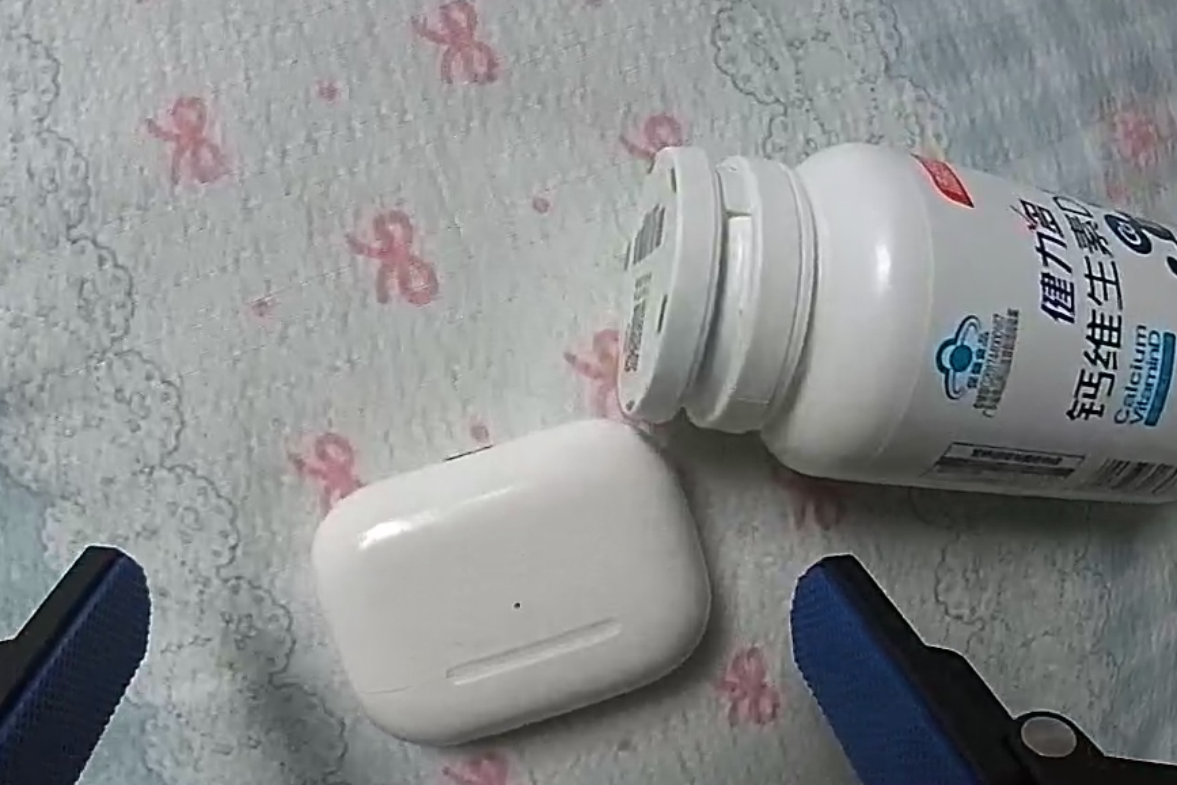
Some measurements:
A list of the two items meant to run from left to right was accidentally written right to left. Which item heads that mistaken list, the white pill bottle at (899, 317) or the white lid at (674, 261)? the white pill bottle
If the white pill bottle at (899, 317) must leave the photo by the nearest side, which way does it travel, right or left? right
